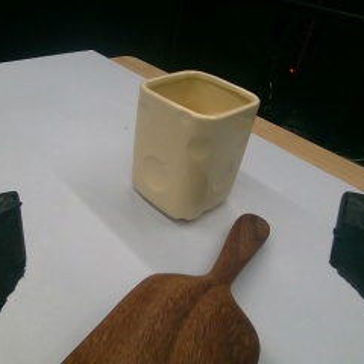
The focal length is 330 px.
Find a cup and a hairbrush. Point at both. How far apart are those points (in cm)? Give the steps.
Cup: at (194, 143), depth ≈ 24.6 cm
Hairbrush: at (185, 314), depth ≈ 18.5 cm
Gap across the image ≈ 10.5 cm
Depth gap = 24.6 − 18.5 = 6.1 cm
Total distance = √(gap across the image² + depth gap²) = √(10.5² + 6.1²) = 12.1 cm
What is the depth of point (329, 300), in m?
0.25
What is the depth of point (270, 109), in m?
1.87
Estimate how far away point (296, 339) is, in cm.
22.1
